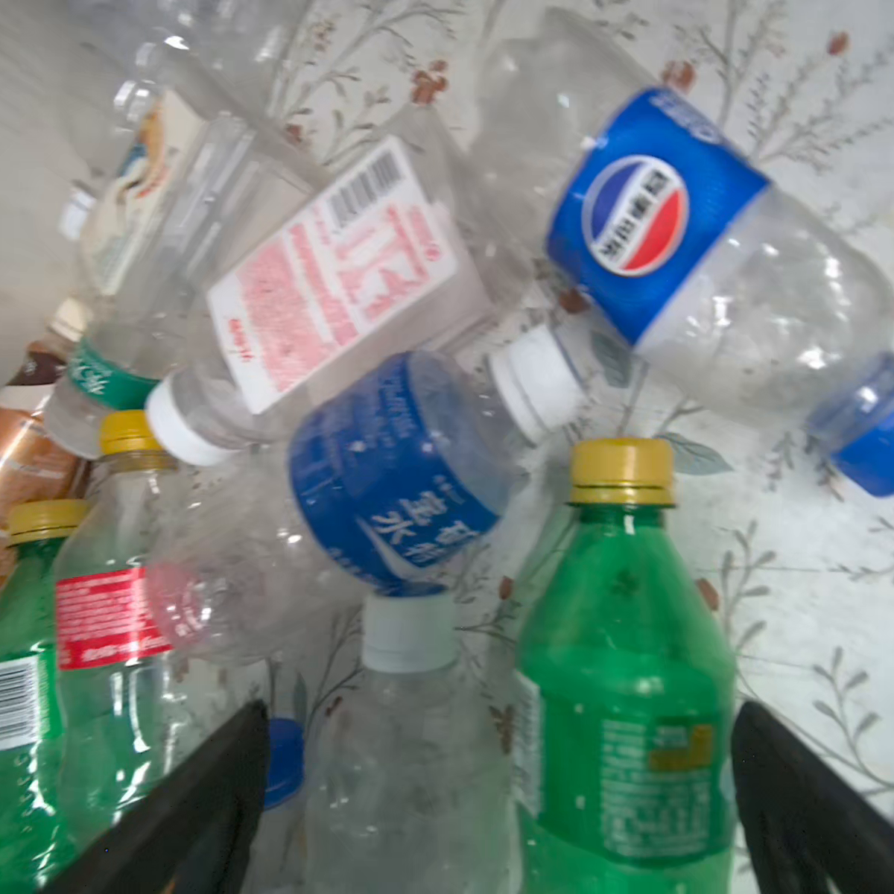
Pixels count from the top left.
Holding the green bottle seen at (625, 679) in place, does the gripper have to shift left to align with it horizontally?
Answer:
No.
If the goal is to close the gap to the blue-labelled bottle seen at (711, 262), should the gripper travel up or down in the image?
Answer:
up
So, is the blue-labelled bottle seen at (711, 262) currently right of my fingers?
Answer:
Yes.
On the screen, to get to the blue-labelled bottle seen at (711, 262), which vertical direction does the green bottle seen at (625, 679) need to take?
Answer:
up
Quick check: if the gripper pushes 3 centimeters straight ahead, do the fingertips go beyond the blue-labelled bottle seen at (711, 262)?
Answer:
No.
